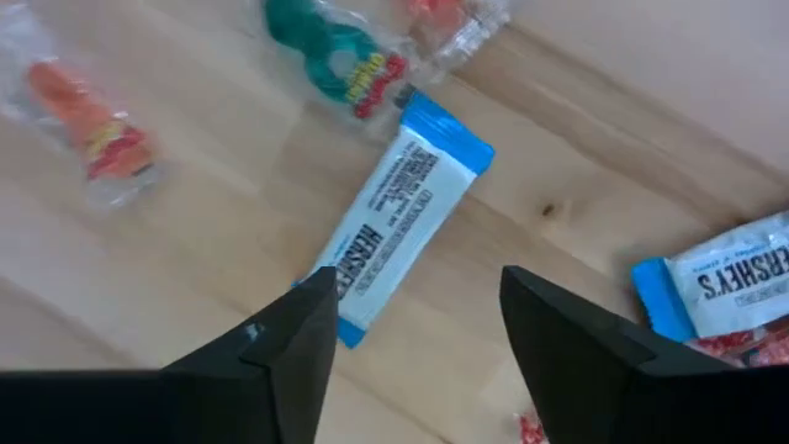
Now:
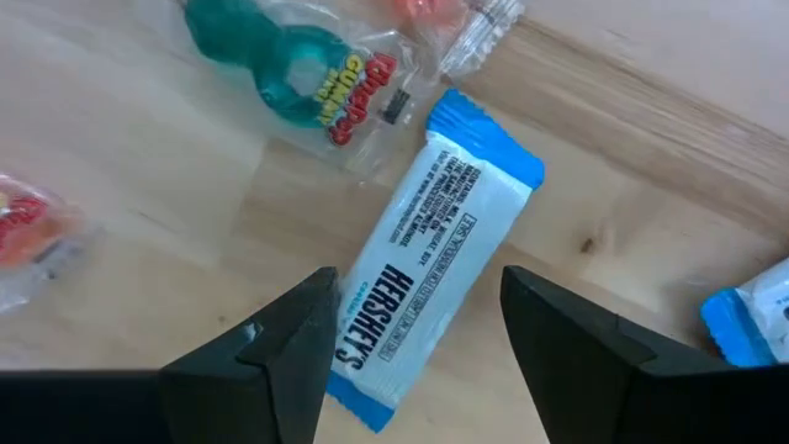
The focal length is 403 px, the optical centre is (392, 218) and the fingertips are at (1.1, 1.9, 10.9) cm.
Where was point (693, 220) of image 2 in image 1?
[638, 199]
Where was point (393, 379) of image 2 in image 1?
[365, 308]
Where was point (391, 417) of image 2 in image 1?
[363, 337]
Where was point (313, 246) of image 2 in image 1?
[329, 185]
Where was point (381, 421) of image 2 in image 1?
[355, 339]
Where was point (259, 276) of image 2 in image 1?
[288, 206]
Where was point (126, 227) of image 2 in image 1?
[197, 159]
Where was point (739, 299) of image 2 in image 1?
[664, 266]
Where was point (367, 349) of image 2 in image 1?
[347, 285]
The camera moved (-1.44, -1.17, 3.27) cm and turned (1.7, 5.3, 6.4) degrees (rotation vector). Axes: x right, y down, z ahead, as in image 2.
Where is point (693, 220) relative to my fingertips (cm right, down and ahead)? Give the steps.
In image 1: (638, 199)
Lens distortion: small
Without the rotation = (638, 199) rotated by (-1.7, -5.3, -6.4) degrees = (586, 188)
Disparity in x = 586 - 693 = -107 px
Pixels from centre = 586 - 392 = 194 px
Depth = (focal length * move right - pixels from centre * move ahead) / disparity = (403 * (-1.44) - 194 * 3.27) / (-107) = (-580.32 - 634.38) / (-107) = -1214.7 / (-107) = 11.4 cm
Right of the camera: about 8.7 cm
Down from the camera: about 0.1 cm
Offset = (right, down, depth) - fingertips = (8.7, 0.1, 11.4) - (1.1, 1.9, 10.9) = (7.6, -1.8, 0.5) cm
Between the fingers? no
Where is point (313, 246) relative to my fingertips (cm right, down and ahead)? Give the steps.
In image 1: (329, 185)
Lens distortion: small
Without the rotation = (329, 185) rotated by (-1.7, -5.3, -6.4) degrees = (288, 206)
Disparity in y = 206 - 246 = -40 px
Pixels from centre = 206 - 218 = -12 px
Depth = (focal length * move down - pixels from centre * move ahead) / disparity = (403 * (-1.17) - (-12) * 3.27) / (-40) = (-471.51 - (-39.24)) / (-40) = -432.27 / (-40) = 10.8 cm
Right of the camera = (x - centre x) * depth / focal length = (313 - 392) * 10.8 / 403 = -2.1 cm
Down from the camera = (y - centre y) * depth / focal length = (246 - 218) * 10.8 / 403 = 0.8 cm
Offset = (right, down, depth) - fingertips = (-2.1, 0.8, 10.8) - (1.1, 1.9, 10.9) = (-3.2, -1.1, -0.1) cm
Between the fingers? maybe
